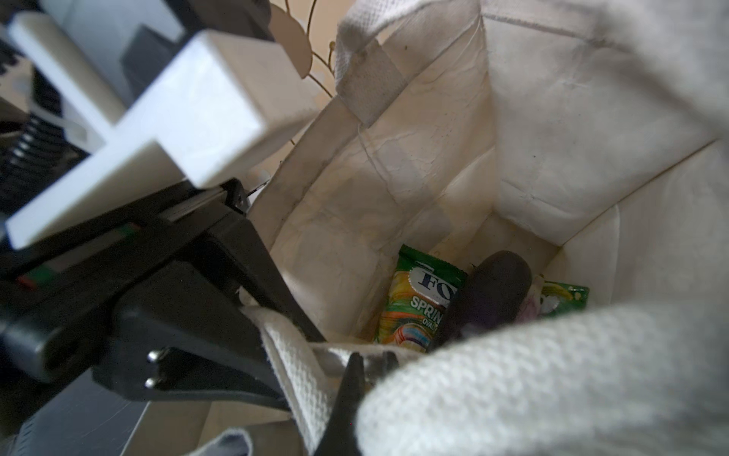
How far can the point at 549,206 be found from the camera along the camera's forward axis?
0.25 metres

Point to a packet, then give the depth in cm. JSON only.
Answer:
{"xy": [418, 304], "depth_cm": 25.9}

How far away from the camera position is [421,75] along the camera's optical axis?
0.16m

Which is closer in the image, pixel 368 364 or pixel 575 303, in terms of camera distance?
pixel 368 364

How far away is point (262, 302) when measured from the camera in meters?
0.11

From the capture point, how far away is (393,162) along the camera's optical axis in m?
0.21

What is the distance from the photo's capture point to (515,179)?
0.838 feet

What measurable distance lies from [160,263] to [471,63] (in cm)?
18.5

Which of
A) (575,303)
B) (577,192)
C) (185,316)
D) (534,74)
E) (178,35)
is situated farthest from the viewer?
(575,303)

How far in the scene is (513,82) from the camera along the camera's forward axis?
0.525 feet

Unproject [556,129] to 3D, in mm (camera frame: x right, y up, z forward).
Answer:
(118, 56, 165)

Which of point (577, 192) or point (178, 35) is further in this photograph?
point (577, 192)

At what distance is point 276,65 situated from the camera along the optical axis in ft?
0.20

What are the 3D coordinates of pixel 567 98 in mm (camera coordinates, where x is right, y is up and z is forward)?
(108, 65, 143)

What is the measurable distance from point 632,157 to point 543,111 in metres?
0.05

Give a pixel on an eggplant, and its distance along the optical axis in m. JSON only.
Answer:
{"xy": [488, 291], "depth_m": 0.219}

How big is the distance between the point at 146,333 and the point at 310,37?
0.58 m

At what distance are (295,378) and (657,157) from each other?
19.8 cm

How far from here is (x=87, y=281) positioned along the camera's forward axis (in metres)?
0.07
